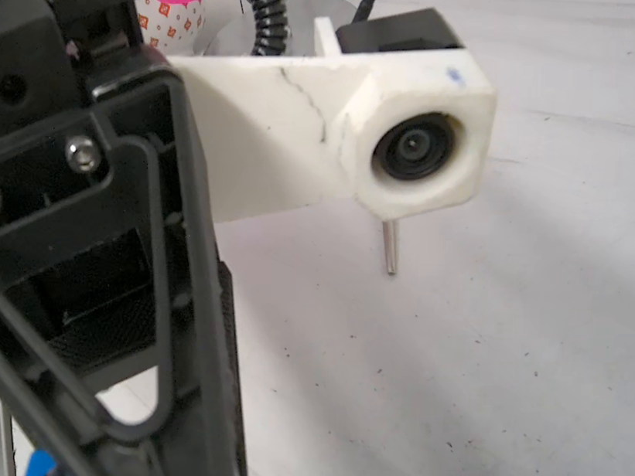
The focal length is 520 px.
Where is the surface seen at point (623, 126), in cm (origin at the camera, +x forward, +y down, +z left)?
(38.7, -6.1, -17.8)

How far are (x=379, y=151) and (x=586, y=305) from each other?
0.669 feet

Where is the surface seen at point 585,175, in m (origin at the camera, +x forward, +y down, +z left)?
(0.363, -0.032, -0.149)

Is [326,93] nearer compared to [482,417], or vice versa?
[326,93]

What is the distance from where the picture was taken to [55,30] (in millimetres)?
97

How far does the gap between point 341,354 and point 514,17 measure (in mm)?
322

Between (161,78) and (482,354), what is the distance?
233 millimetres

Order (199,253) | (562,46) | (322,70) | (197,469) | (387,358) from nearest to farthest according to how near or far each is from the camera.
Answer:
(197,469) < (199,253) < (322,70) < (387,358) < (562,46)

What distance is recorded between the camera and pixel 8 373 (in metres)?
0.07

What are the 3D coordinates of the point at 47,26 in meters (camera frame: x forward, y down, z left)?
(0.096, -0.040, 0.053)

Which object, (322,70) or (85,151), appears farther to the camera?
(322,70)

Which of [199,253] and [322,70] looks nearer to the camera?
[199,253]

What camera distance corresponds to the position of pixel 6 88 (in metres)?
0.10

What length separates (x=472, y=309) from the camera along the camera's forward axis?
0.31 metres

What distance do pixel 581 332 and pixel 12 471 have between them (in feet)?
1.01

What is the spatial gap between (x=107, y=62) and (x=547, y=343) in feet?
0.83

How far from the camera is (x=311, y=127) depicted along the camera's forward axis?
0.14 m

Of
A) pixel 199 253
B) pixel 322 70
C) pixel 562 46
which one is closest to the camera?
pixel 199 253

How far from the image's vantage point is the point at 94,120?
0.317ft

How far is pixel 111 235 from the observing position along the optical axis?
0.334 ft

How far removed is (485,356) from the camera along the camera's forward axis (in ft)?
0.95

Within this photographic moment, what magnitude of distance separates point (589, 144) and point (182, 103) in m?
0.34

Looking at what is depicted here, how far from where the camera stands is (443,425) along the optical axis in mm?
267
